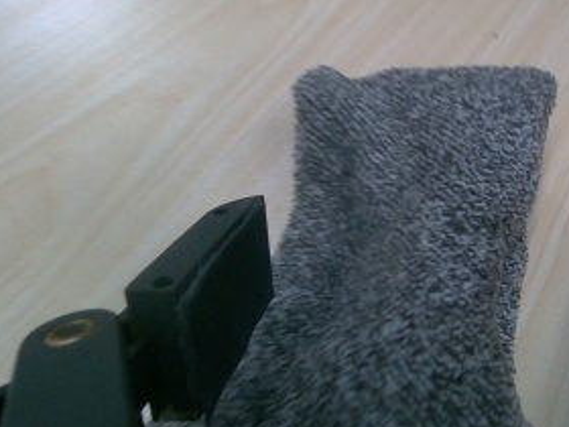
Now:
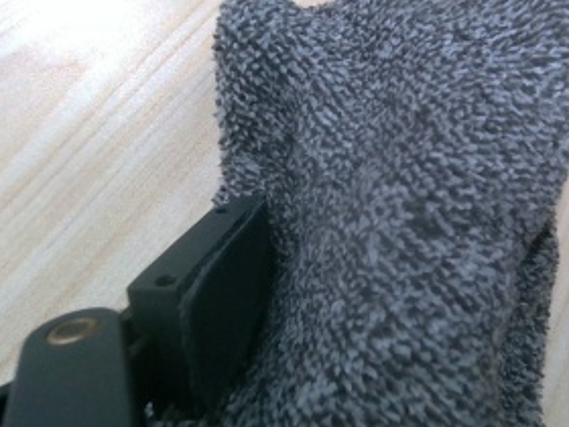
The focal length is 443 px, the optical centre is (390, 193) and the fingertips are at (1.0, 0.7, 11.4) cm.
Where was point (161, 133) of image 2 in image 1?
[238, 149]
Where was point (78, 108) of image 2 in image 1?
[177, 130]
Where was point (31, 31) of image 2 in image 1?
[142, 72]
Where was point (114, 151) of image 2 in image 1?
[205, 161]
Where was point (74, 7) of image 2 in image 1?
[171, 54]
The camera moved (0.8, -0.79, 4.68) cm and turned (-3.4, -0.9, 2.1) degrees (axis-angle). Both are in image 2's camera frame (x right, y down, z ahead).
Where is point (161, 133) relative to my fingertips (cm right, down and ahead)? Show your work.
Match in image 1: (238, 149)
Lens distortion: small
Corrected for the turn = (238, 149) rotated by (3.4, 0.9, -2.1) degrees = (243, 128)
Parallax in x = 243 - 161 = 82 px
Pixels from centre = 243 - 390 = -147 px
Depth = (focal length * move right - pixels from centre * move ahead) / parallax = (443 * 0.8 - (-147) * 4.68) / 82 = (354.4 - (-687.96)) / 82 = 1042.36 / 82 = 12.7 cm
Right of the camera = (x - centre x) * depth / focal length = (161 - 390) * 12.7 / 443 = -6.6 cm
Down from the camera = (y - centre y) * depth / focal length = (133 - 193) * 12.7 / 443 = -1.7 cm
Offset = (right, down, depth) - fingertips = (-6.6, -1.7, 12.7) - (1.0, 0.7, 11.4) = (-7.6, -2.4, 1.3) cm
Between the fingers? no
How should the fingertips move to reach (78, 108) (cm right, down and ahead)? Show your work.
Match in image 1: (177, 130)
Lens distortion: small
Corrected for the turn = (177, 130) rotated by (3.4, 0.9, -2.1) degrees = (181, 111)
Parallax in x = 181 - 78 = 103 px
Pixels from centre = 181 - 390 = -209 px
Depth = (focal length * move right - pixels from centre * move ahead) / parallax = (443 * 0.8 - (-209) * 4.68) / 103 = (354.4 - (-978.12)) / 103 = 1332.52 / 103 = 12.9 cm
Right of the camera = (x - centre x) * depth / focal length = (78 - 390) * 12.9 / 443 = -9.1 cm
Down from the camera = (y - centre y) * depth / focal length = (108 - 193) * 12.9 / 443 = -2.5 cm
Offset = (right, down, depth) - fingertips = (-9.1, -2.5, 12.9) - (1.0, 0.7, 11.4) = (-10.1, -3.2, 1.5) cm
Between the fingers? no
